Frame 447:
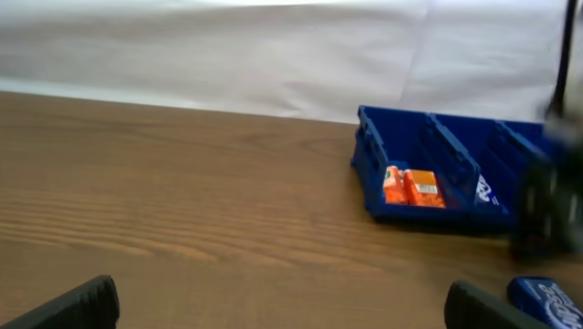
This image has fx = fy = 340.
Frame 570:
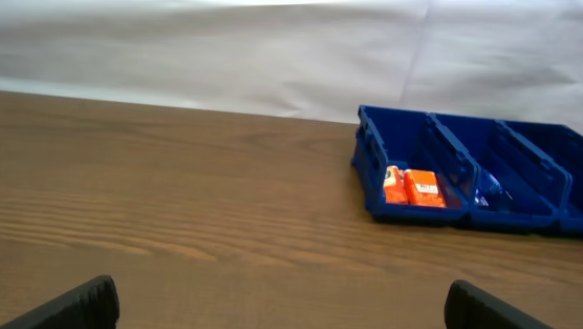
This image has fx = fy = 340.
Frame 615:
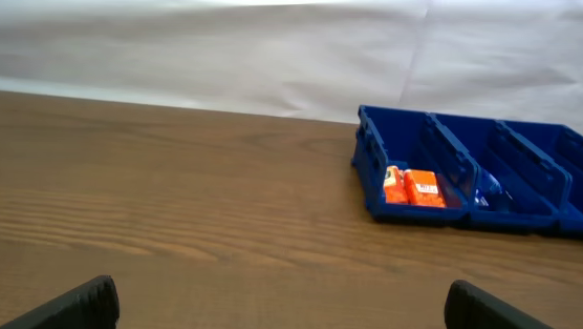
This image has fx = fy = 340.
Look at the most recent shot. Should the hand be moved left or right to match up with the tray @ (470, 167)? right
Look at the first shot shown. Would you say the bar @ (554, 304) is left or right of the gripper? right
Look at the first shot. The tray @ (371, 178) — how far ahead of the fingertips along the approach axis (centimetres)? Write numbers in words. twenty-eight centimetres
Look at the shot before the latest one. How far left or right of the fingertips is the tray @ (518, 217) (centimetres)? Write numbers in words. right twenty-five centimetres
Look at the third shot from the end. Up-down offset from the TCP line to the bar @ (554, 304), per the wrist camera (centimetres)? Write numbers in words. down fourteen centimetres
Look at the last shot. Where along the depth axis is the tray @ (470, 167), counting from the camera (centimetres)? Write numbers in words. thirty-five centimetres
